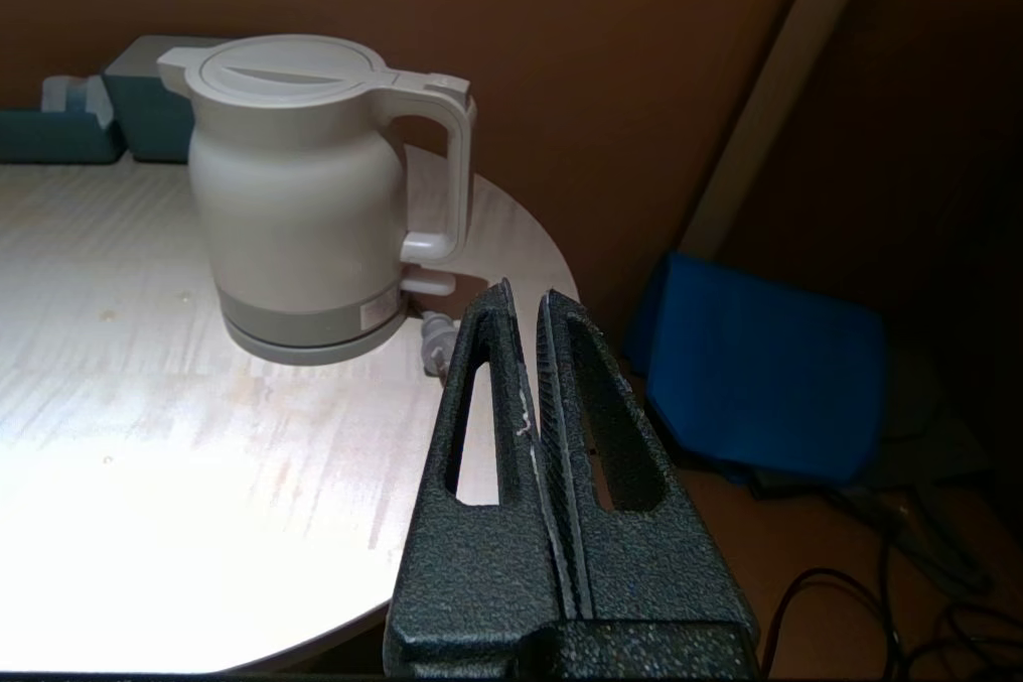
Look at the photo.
the handle at (432, 97) depth: 366 millimetres
approx. length of the blue cushion at (758, 354): 314 millimetres
measured depth of the blue cushion at (758, 354): 758 millimetres
